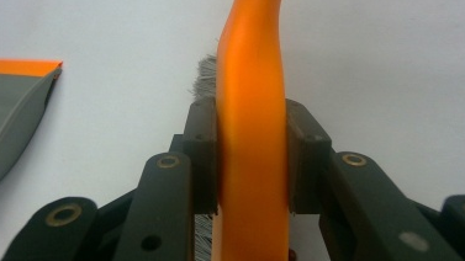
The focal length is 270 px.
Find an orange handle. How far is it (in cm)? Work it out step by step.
Pixel: (249, 222)
Endpoints: (218, 123), (285, 123)
Span in pixels = 285 - 218 = 67 px
True span ~ 2.1 cm
Distance = focal length * true span / span in pixels = 270 * 2.1 / 67 = 8.5 cm
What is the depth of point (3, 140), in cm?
18.2
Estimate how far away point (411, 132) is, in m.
0.111
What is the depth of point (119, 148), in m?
0.170
